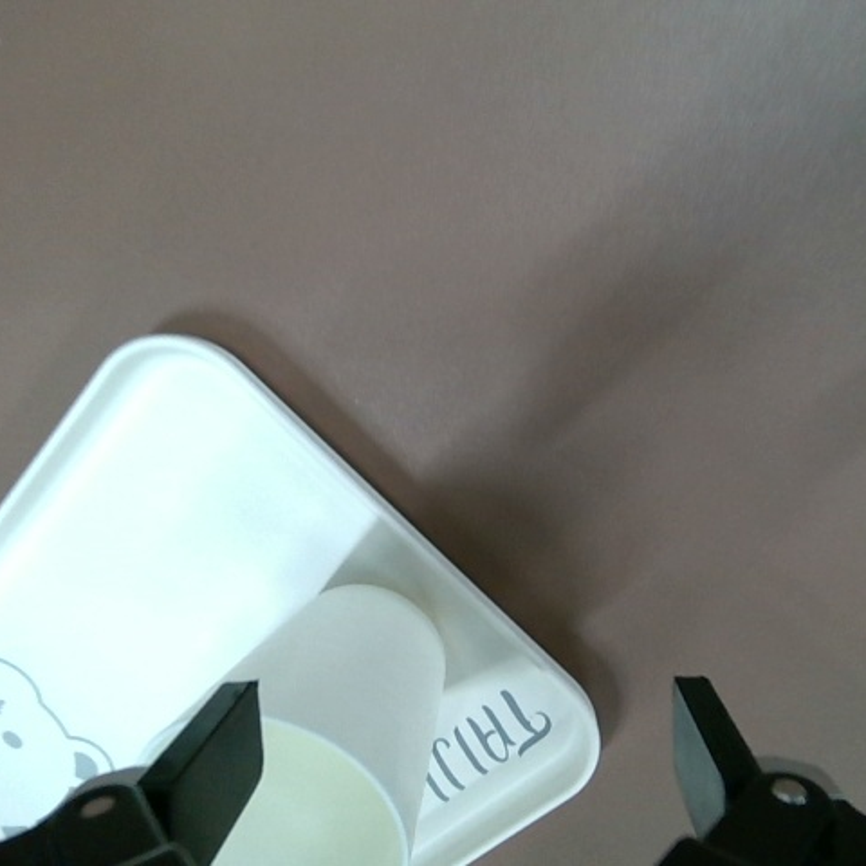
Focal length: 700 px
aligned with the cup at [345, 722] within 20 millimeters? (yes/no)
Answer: no
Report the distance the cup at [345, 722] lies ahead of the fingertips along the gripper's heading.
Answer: 0.7 centimeters
